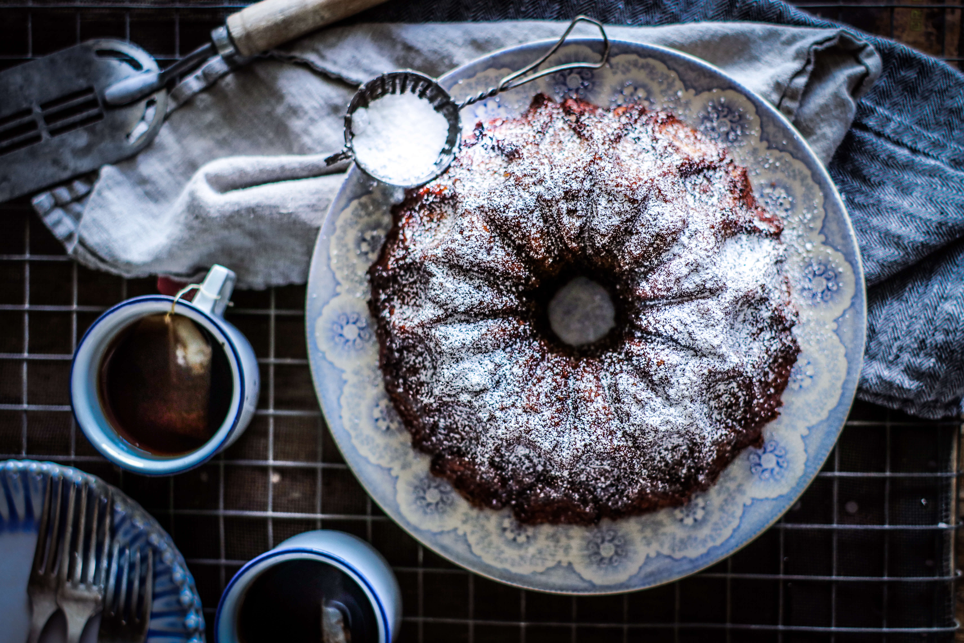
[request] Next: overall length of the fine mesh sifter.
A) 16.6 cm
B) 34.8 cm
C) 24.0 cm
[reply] A)
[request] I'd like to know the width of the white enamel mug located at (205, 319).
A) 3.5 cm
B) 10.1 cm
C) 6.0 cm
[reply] B)
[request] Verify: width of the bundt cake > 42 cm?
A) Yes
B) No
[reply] B)
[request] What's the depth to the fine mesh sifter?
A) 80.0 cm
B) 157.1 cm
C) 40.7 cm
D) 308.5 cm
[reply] C)
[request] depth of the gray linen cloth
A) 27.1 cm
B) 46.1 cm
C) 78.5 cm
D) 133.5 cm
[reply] B)
